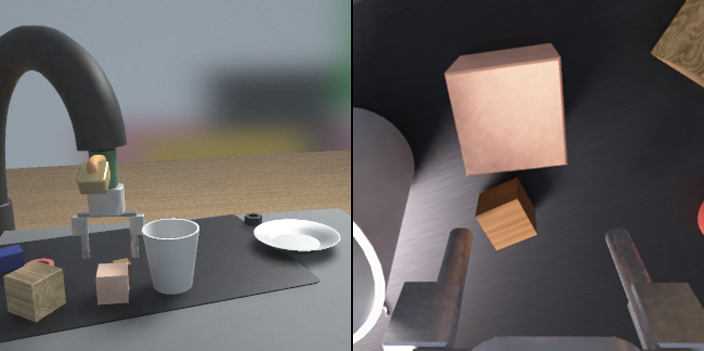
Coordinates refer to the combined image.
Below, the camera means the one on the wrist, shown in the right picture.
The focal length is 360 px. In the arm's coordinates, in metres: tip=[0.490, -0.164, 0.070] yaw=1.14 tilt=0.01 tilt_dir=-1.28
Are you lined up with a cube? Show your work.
Cube: pixel (506, 214)
Going straight down, the gripper lands at: (535, 200)
Offset right in the picture: about -0.017 m
Offset up in the picture: about 0.005 m (measured in the arm's xy plane; from this camera angle, the point appears below the landing spot)
Picture right, in the arm's axes = (cos(yaw), sin(yaw)) = (cos(1.14), sin(1.14)) = (0.418, 0.909)
Picture up, in the arm's axes = (-sin(yaw), cos(yaw)) = (-0.909, 0.418)
Move = offset right * picture right + offset up * picture up = -0.017 * (0.418, 0.909) + 0.005 * (-0.909, 0.418) = (-0.012, -0.013) m
New position = tip + move = (0.490, -0.164) + (-0.012, -0.013) = (0.478, -0.177) m
Distance to move = sqrt((-0.012)^2 + (-0.013)^2) = 0.018 m
Lined up (within 0.02 m)? 0.018 < 0.02, so yes
